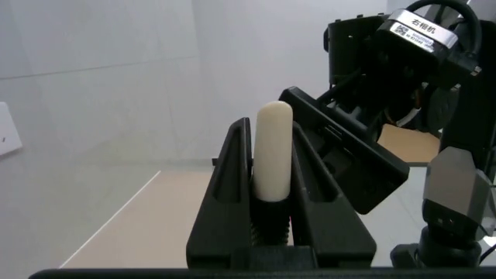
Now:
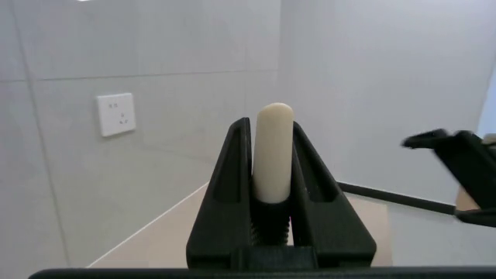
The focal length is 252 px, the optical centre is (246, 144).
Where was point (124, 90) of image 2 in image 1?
out of view
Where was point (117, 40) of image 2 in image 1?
out of view
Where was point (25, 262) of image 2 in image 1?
out of view
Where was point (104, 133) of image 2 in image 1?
out of view
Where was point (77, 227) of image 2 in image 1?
out of view
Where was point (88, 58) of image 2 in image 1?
out of view
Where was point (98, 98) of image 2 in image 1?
out of view
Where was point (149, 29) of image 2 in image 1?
out of view
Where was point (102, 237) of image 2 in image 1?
out of view
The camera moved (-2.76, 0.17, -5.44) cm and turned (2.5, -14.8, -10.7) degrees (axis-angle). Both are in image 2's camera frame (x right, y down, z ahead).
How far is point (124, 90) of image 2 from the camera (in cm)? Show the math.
Same point in image 1: out of view, so can't triangulate
Depth ≈ 50.8 cm
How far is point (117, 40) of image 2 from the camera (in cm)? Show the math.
Same point in image 1: out of view, so can't triangulate
Depth ≈ 48.0 cm
